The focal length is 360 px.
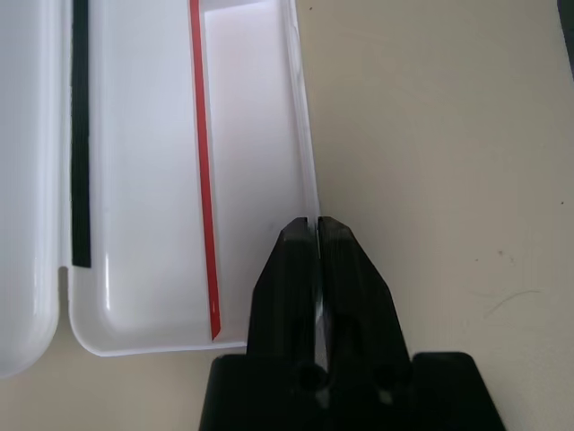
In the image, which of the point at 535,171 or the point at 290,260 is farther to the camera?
the point at 535,171

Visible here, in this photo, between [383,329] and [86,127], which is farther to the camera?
[86,127]

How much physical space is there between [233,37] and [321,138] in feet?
0.17

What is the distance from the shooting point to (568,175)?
0.357 ft

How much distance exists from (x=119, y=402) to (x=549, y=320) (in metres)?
0.14

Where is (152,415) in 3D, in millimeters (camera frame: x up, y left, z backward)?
(-67, 46, -118)

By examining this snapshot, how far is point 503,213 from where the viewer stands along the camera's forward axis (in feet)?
0.36

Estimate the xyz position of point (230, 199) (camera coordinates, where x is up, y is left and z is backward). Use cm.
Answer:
(0.6, 2.0, -12.4)

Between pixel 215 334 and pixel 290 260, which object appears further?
pixel 215 334

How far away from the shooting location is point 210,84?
131 mm

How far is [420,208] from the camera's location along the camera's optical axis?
0.12 m

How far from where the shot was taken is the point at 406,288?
0.368 ft

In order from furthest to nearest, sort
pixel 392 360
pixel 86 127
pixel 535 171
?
pixel 86 127, pixel 535 171, pixel 392 360

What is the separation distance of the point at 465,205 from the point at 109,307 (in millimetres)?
124

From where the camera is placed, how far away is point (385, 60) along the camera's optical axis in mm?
127

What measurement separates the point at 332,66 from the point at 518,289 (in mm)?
97

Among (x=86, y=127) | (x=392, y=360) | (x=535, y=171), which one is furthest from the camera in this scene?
(x=86, y=127)

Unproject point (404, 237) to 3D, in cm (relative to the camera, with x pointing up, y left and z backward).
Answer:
(-0.6, -3.8, -11.5)

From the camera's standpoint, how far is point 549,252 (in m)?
0.11

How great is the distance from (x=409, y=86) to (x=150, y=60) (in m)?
0.10

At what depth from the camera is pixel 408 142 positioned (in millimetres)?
120

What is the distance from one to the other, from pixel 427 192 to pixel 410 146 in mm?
17

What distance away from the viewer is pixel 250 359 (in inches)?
2.58
